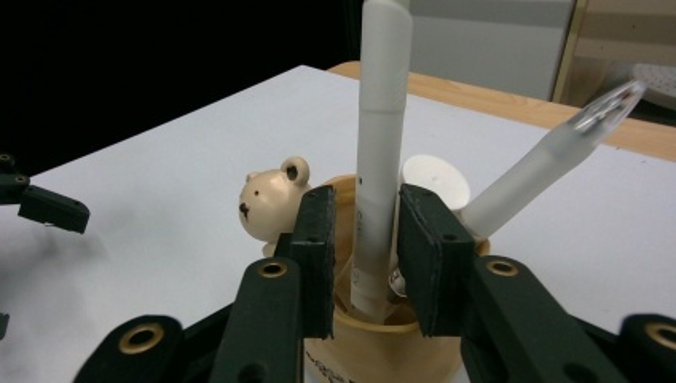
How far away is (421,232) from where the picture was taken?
0.077m

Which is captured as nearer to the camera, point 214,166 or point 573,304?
point 573,304

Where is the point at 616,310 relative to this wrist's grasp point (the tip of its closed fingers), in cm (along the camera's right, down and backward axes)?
(12.7, 5.1, -5.5)

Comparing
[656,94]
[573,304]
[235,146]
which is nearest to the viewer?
[573,304]

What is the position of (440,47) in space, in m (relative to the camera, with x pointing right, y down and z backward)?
(0.421, -0.586, -1.406)

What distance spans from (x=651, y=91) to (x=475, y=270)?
70.18 inches

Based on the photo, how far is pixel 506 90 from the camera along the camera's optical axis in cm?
132.4

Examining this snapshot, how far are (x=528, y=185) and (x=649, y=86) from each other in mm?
1750

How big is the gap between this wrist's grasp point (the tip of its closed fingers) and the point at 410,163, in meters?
0.027

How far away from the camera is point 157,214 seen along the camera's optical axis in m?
0.282

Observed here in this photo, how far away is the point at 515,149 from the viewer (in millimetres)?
282

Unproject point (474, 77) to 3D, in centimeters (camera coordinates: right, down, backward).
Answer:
(54.6, -45.3, -137.7)

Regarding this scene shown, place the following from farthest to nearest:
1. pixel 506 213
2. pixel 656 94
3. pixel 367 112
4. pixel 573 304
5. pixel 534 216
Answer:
pixel 656 94, pixel 534 216, pixel 573 304, pixel 506 213, pixel 367 112

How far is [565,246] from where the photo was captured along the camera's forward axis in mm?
200

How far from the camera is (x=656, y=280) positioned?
0.177 metres

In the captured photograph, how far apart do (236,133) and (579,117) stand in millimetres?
340

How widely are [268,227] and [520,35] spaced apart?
138.3 cm

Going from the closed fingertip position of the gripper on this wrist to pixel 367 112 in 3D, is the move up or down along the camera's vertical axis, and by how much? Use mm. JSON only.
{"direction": "up", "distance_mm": 26}

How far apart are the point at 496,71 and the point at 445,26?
26.5 cm

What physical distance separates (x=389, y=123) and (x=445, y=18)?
4.823 ft

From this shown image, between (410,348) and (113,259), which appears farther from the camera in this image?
(113,259)

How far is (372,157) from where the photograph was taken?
87 mm

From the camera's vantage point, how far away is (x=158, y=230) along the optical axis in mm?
266

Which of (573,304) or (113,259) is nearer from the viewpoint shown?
(573,304)

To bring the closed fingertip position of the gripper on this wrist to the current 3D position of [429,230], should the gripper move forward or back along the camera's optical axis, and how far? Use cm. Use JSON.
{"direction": "back", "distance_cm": 3.8}

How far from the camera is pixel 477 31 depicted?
1.281 meters

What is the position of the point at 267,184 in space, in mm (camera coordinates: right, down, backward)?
(-22, -2, -111)
